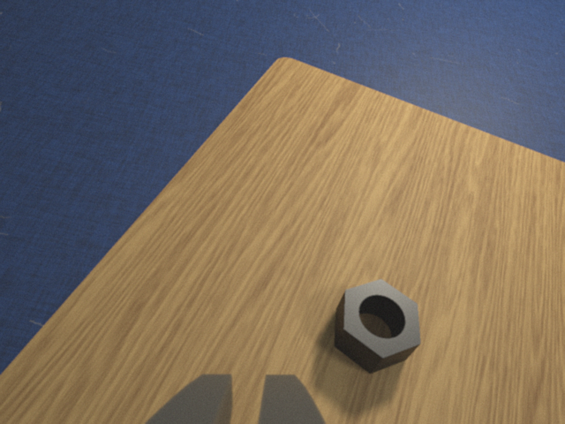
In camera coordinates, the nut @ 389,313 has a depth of 0.249 meters.
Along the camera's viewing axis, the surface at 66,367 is 0.214 meters out.
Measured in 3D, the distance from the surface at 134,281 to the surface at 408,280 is 0.156 meters.
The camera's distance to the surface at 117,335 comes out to 0.227 meters.
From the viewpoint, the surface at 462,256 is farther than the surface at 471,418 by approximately 0.067 meters.
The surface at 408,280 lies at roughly 0.277 meters from the camera.
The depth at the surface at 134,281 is 0.247 meters.
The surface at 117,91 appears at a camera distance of 0.346 meters.
